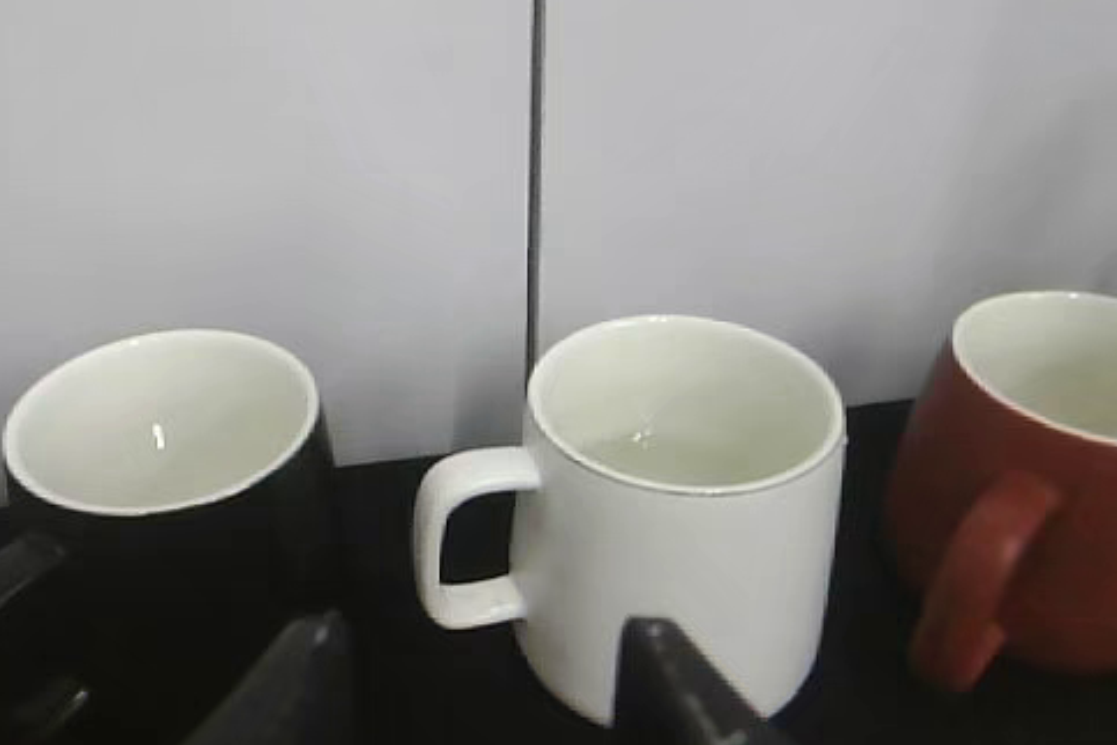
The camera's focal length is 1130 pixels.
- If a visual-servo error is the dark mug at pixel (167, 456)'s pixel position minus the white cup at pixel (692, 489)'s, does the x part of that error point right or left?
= left
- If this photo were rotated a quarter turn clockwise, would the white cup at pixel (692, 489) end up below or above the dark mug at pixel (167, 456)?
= below
